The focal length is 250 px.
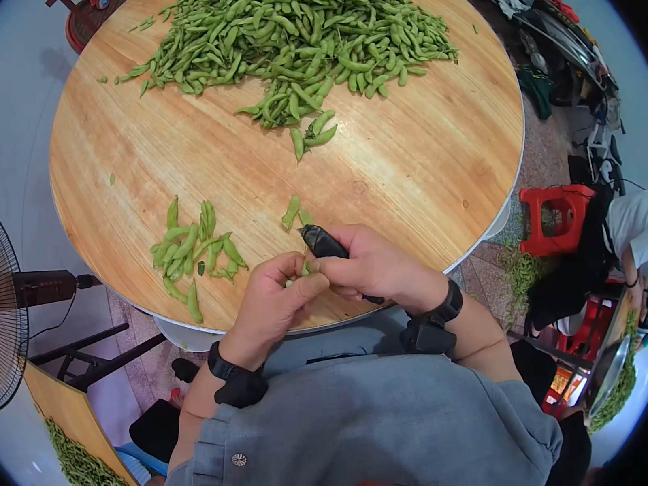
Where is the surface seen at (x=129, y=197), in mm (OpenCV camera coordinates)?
(-298, -68, 292)

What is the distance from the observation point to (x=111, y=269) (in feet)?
0.94

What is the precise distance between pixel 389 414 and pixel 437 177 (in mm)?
299

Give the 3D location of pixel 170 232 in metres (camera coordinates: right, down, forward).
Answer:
(-0.200, -0.013, 0.281)

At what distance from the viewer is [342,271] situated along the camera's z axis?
21.3cm

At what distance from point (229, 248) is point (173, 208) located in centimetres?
9.9

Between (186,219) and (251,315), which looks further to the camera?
(186,219)

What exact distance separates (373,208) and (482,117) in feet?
0.91

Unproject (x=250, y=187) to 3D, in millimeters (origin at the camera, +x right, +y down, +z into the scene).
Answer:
(-94, -71, 303)

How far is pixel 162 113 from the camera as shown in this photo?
0.30 meters

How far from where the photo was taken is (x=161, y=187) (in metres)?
0.29

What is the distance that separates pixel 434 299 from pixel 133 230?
40.9 cm

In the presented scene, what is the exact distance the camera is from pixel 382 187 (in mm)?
313

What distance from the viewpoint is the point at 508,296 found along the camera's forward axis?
110.2 cm

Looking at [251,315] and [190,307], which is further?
[190,307]

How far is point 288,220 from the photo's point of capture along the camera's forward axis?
30.1 centimetres

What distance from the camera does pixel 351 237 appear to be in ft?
0.76

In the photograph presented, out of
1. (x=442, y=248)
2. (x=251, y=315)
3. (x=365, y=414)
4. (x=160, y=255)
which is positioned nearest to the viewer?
(x=365, y=414)

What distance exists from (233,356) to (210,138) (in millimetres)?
284

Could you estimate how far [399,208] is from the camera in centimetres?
31.5

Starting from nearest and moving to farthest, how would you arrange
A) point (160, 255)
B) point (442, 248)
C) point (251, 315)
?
point (251, 315) < point (160, 255) < point (442, 248)

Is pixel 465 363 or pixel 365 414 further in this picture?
pixel 465 363

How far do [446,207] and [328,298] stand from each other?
0.20m
